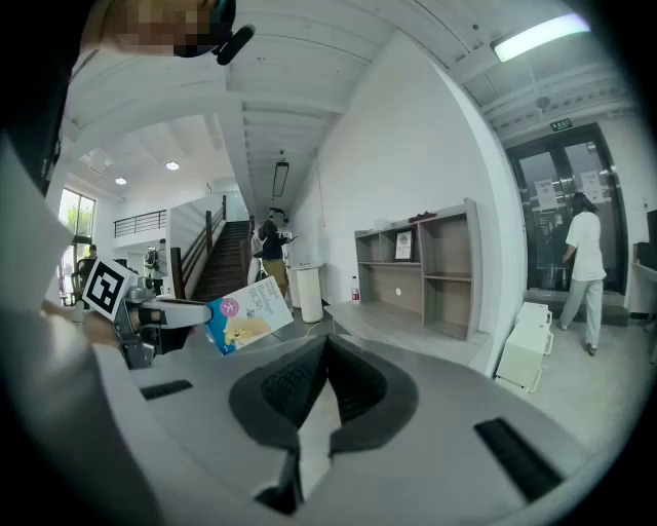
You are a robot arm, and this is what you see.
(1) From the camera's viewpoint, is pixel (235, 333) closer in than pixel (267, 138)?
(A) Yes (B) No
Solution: (A)
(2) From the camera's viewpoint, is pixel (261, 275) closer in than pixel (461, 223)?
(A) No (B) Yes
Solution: (A)
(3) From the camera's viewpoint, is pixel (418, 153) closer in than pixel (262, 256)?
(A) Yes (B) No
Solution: (A)
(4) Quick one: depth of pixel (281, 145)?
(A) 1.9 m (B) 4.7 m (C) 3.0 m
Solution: (A)
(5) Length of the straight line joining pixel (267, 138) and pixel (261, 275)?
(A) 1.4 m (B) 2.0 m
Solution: (B)
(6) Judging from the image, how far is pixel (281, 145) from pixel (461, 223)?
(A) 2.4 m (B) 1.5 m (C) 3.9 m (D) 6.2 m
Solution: (A)
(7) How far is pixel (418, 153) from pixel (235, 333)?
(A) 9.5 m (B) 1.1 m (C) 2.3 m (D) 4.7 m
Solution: (B)
